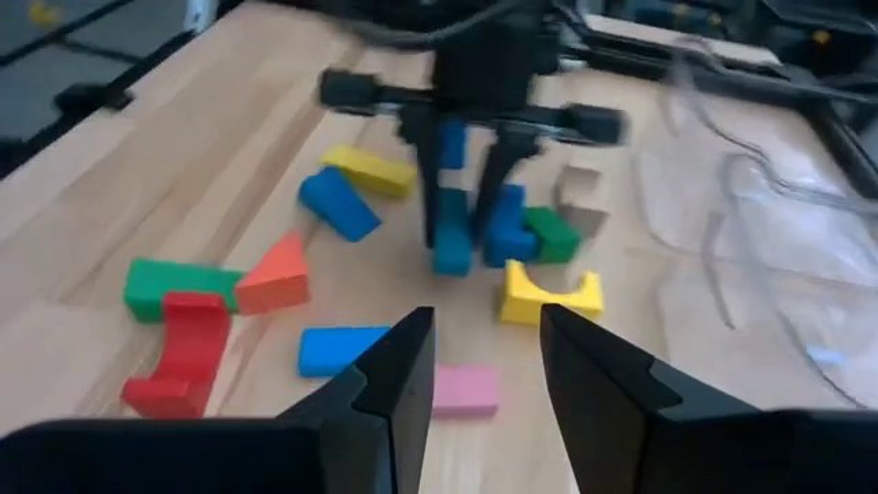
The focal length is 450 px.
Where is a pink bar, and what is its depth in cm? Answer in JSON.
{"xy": [468, 383], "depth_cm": 24.8}
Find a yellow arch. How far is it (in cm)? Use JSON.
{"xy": [526, 297], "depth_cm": 27.4}
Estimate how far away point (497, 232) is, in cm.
31.2
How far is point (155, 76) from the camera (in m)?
0.432
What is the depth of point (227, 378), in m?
0.246
